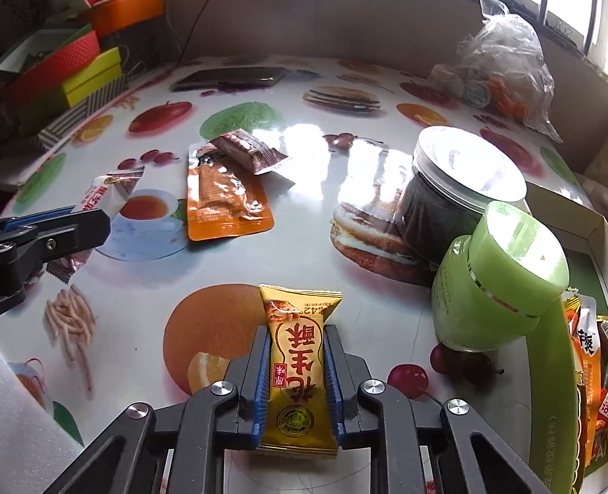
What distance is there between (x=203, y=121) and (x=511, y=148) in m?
0.377

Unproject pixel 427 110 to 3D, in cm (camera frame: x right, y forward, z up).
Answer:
(16.3, 30.7, 18.1)

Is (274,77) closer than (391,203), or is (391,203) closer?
(391,203)

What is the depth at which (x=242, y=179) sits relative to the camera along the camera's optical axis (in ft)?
0.633

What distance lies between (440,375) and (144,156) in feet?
0.956

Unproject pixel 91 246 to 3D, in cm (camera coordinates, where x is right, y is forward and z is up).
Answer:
(-10.1, 10.5, 0.2)

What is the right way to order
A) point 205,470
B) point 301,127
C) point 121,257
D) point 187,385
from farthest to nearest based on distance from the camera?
point 301,127
point 121,257
point 187,385
point 205,470

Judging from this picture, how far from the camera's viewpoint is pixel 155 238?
16.4cm

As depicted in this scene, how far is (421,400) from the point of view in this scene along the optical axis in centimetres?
10.8

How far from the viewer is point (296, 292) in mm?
129

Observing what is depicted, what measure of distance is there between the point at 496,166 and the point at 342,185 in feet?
0.355

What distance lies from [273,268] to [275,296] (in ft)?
0.099

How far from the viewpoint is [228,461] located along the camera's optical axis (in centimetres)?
9.1

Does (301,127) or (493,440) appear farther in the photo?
(301,127)

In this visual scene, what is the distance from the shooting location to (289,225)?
17.2 cm

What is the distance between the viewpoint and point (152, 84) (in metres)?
0.381

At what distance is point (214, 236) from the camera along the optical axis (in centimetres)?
16.1
